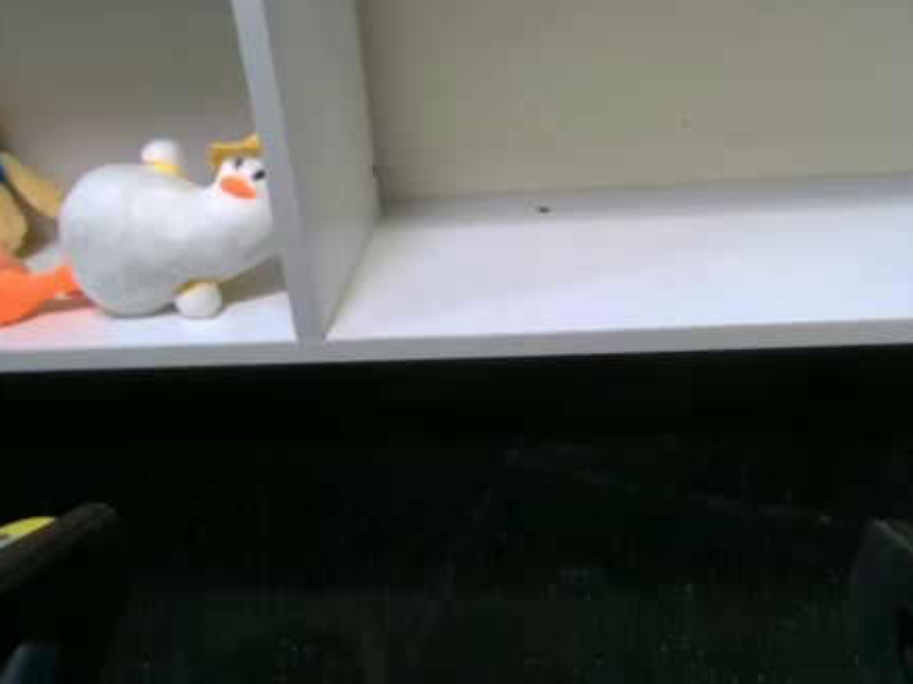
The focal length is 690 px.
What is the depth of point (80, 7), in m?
0.420
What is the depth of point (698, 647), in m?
0.266
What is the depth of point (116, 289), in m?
0.343
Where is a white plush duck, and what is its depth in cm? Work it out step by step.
Location: (166, 235)
Endpoints: (118, 165), (124, 314)
Size in the image = sqrt((124 - 118)**2 + (314 - 165)**2) = 149 px
Physical size ~ 7.5 cm
Depth = focal length * physical size / size in the image = 690 * 7.5 / 149 = 34.7 cm
